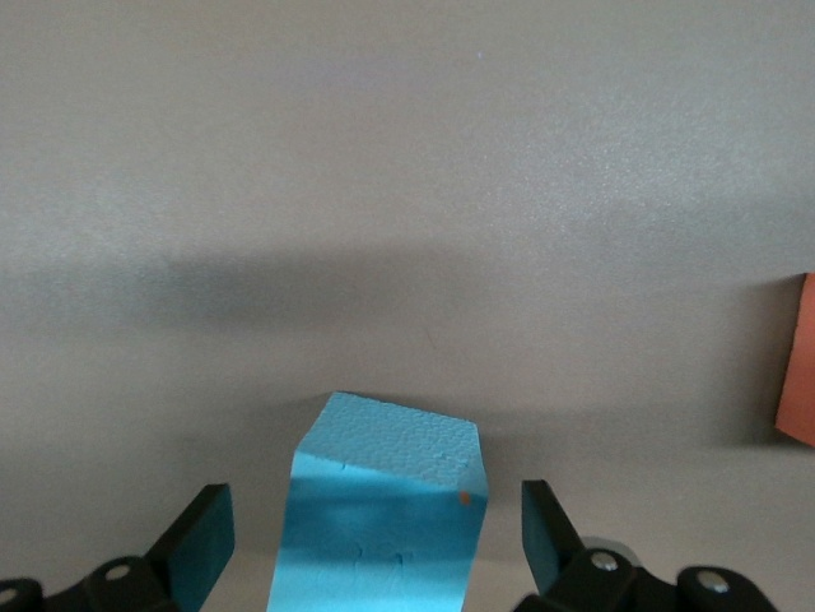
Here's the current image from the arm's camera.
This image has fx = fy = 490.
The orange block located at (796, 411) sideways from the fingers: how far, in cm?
15.5 centimeters to the right
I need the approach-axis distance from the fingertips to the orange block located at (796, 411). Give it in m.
around 0.019 meters
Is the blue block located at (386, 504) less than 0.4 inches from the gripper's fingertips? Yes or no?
no
